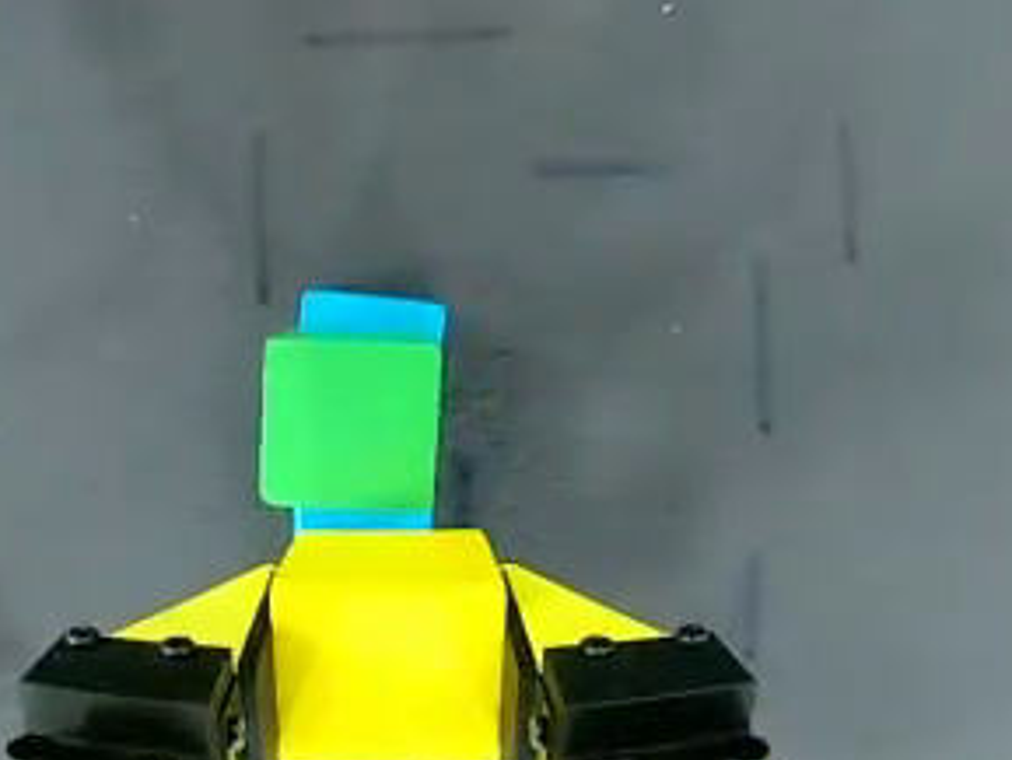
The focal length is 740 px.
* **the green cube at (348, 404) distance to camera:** 0.123 m
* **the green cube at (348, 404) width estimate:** 0.029 m
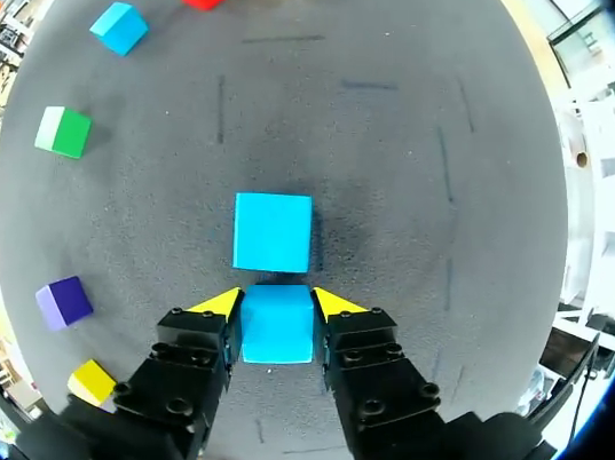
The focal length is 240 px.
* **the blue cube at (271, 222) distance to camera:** 0.089 m
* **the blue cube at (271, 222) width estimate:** 0.028 m
